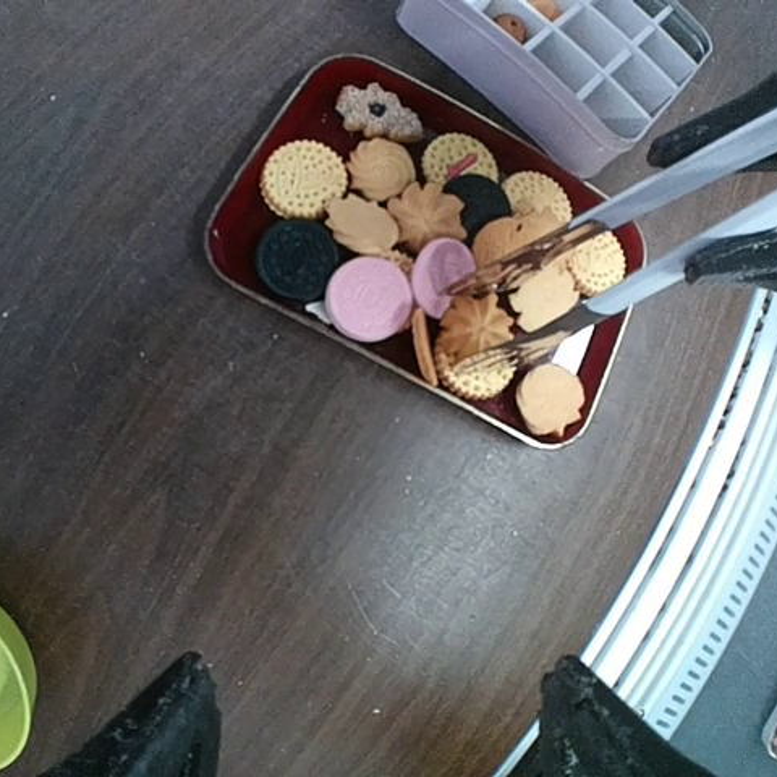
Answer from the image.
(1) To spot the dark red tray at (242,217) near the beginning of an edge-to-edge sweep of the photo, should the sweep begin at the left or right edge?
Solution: left
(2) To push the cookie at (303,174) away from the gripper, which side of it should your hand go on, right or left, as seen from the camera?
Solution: right
